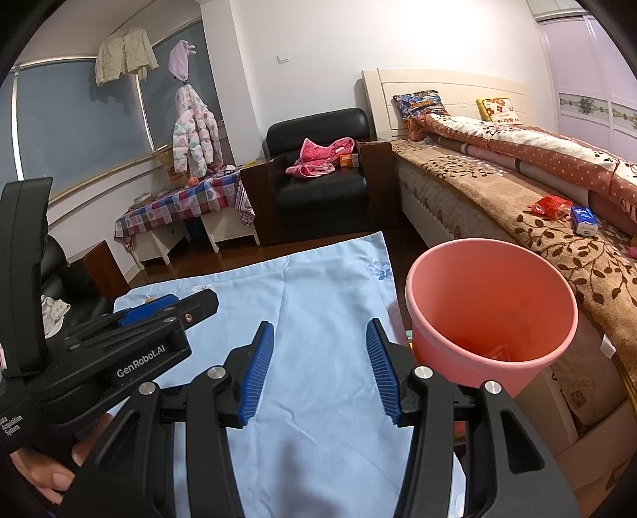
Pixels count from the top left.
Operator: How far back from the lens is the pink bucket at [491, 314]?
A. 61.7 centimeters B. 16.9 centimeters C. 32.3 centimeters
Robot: C
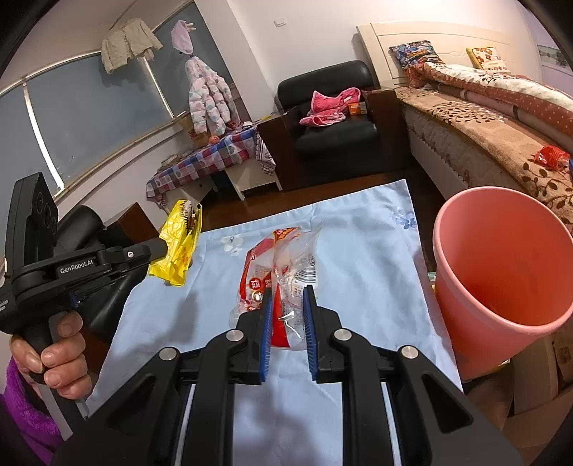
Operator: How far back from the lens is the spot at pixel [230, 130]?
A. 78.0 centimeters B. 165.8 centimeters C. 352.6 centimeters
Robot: B
